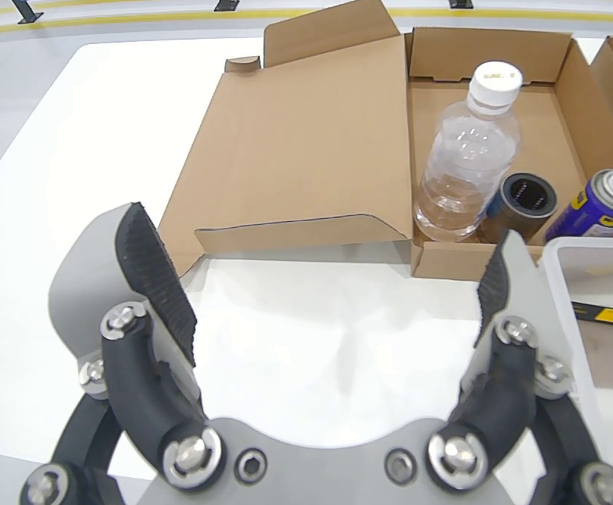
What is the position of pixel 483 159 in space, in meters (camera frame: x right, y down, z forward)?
(0.131, -0.068, 0.244)

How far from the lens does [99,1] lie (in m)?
2.281

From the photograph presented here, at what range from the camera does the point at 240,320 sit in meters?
0.348

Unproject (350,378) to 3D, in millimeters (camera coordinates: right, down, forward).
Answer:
(38, 109, 312)

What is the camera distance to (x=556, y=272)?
0.759 feet

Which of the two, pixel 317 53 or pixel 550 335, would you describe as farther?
pixel 317 53

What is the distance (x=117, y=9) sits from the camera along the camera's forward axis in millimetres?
2219

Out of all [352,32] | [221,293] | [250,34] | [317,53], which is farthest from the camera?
[250,34]

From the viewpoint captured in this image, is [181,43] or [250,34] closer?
[181,43]

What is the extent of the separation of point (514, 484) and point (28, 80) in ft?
8.893

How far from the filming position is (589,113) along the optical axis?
0.361 metres

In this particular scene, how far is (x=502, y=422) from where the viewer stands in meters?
0.069

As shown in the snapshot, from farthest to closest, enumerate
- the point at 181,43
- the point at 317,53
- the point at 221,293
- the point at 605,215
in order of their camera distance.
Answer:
1. the point at 181,43
2. the point at 317,53
3. the point at 221,293
4. the point at 605,215

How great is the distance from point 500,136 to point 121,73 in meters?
0.572

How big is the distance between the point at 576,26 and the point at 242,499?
103.09 inches

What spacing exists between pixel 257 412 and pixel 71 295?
0.256 meters

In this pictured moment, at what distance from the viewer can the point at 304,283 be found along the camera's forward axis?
1.167 ft

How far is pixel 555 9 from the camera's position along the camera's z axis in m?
1.783

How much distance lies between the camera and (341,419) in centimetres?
29.9

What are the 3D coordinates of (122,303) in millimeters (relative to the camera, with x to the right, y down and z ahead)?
(-45, 12, 90)

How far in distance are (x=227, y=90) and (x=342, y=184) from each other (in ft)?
0.882

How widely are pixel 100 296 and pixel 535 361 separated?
105 millimetres

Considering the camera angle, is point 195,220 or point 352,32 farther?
point 352,32
